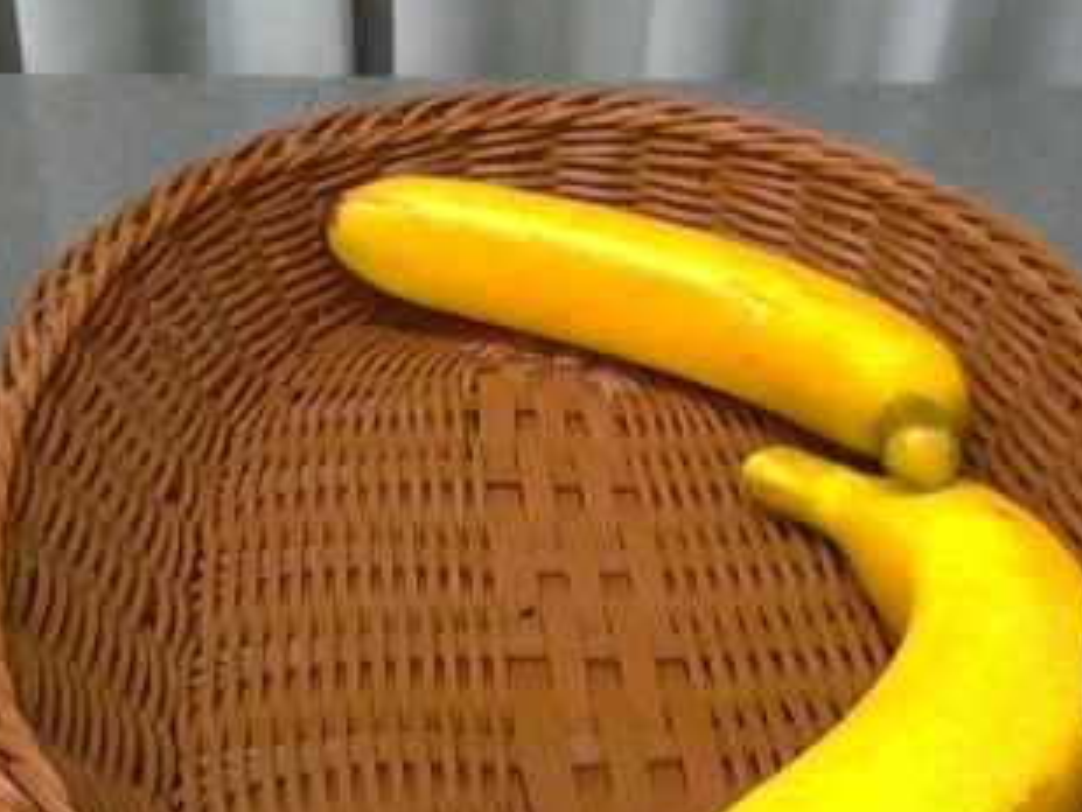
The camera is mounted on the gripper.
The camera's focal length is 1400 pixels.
On the screen, which way vertically is the table banana @ x=660, y=295 from the oval woven wicker basket @ x=386, y=621? Up or down?
up
If you use the oval woven wicker basket @ x=386, y=621 as a reference, is the table banana @ x=660, y=295 on the left or the right in the photo?
right
Considering the gripper fingers open to 0.93 inches, is the table banana @ x=660, y=295 too wide to fit between them?
yes
